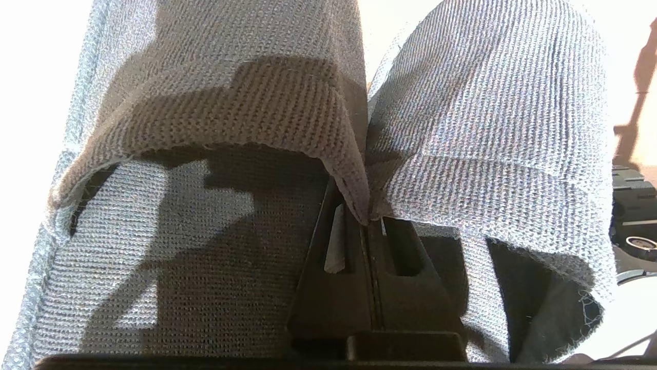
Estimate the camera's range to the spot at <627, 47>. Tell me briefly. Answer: Roughly 41.2 cm.
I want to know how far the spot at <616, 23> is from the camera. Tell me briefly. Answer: About 40.2 cm from the camera.
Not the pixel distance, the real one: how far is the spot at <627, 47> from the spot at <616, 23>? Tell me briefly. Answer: It comes to 3.4 cm.
